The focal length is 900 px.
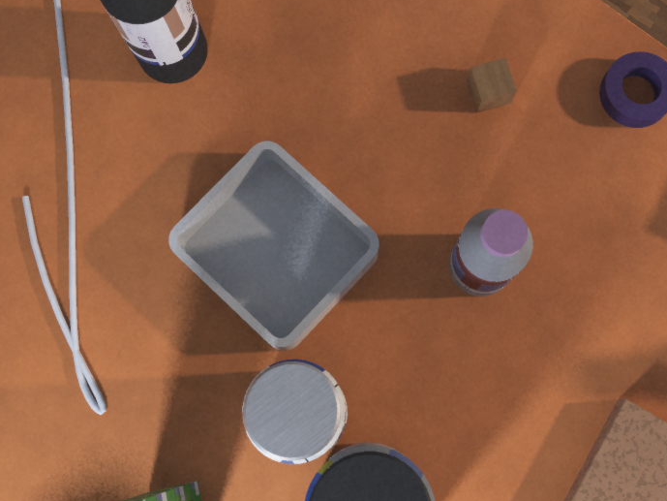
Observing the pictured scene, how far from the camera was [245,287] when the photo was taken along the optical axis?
2.369 feet

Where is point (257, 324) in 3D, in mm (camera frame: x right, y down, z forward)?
(-57, 56, 685)

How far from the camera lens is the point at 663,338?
707 mm

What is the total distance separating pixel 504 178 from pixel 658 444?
237mm

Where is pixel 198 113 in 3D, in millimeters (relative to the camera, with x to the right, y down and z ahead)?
(-113, -114, 754)

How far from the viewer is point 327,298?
0.687 meters

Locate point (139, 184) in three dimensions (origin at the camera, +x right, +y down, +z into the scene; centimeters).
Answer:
(-15.9, -5.4, 74.4)

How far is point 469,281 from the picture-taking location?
67.5cm

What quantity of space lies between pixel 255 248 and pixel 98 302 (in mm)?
133

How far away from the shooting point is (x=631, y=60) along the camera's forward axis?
73.2cm

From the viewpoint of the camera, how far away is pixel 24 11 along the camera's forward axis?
30.57 inches

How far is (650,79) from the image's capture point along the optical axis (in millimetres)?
743

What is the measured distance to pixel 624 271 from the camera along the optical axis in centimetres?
71.8

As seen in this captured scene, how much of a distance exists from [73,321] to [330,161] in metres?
0.243

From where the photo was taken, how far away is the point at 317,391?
1.931ft
